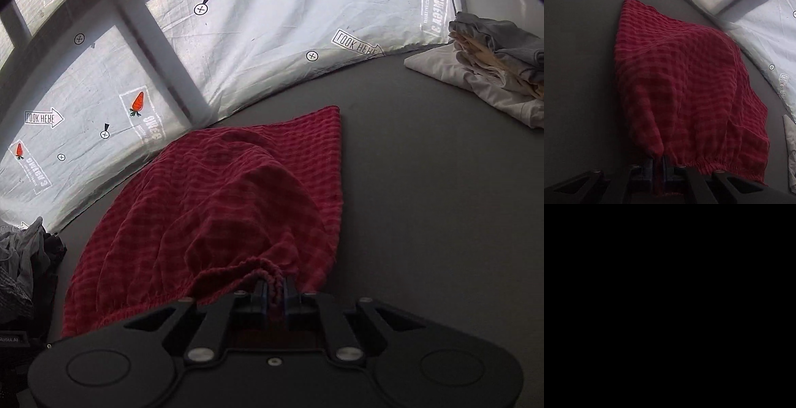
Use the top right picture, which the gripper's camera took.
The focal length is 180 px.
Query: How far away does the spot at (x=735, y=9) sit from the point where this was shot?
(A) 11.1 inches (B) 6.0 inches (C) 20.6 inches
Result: (C) 20.6 inches
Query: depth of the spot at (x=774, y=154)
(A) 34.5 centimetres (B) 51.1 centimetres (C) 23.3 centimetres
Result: (B) 51.1 centimetres
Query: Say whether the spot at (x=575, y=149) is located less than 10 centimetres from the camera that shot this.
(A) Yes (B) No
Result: (B) No
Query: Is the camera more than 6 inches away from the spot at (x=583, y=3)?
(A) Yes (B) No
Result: (A) Yes
